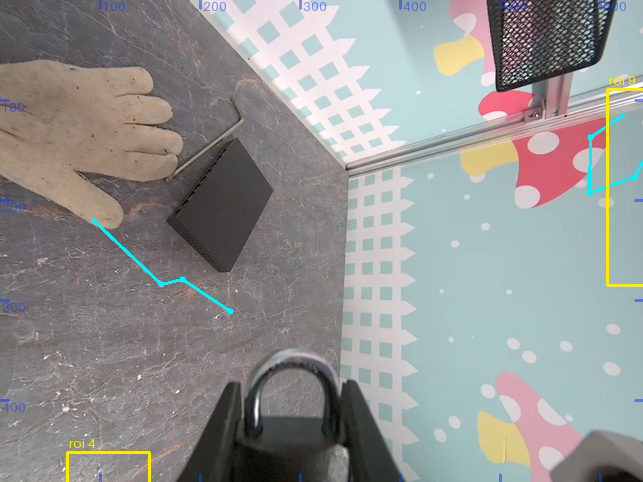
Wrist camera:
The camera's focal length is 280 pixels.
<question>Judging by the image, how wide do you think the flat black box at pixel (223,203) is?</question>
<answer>Roughly 10.2 centimeters.</answer>
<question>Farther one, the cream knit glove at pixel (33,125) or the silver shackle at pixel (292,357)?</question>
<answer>The cream knit glove is further away.</answer>
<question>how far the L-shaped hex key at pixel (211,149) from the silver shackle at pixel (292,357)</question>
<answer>Just about 37.6 centimeters.</answer>
